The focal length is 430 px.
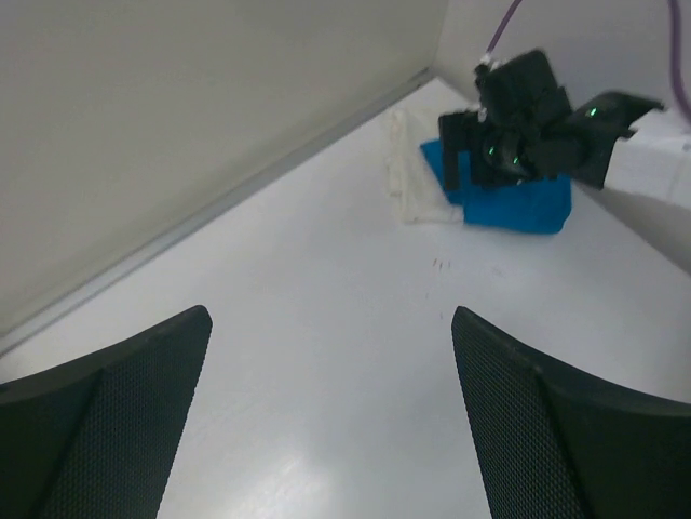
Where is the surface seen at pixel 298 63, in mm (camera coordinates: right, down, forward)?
(-70, -296, 626)

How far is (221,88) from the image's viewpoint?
22.22 inches

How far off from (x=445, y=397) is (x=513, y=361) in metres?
0.525

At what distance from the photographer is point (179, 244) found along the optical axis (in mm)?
677

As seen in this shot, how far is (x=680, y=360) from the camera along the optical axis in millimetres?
610

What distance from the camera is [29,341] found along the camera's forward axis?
0.609 meters

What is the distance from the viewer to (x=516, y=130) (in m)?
0.435

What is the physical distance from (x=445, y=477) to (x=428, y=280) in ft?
0.898

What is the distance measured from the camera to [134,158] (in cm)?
55.2

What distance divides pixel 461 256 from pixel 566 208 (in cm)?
18.1

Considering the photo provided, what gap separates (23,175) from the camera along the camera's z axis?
0.468m

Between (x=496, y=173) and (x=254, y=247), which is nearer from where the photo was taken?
(x=496, y=173)

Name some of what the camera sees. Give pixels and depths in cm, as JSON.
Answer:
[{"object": "blue shirt", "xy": [519, 203], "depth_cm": 65.7}, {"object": "white shirt", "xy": [414, 178], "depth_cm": 70.4}]

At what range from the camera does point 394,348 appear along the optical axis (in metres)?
0.611

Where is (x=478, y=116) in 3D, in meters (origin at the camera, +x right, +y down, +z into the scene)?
(0.166, -0.183, 0.525)

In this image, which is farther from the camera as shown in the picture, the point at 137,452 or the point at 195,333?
the point at 195,333

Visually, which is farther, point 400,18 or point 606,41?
point 400,18

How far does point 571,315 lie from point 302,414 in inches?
16.68
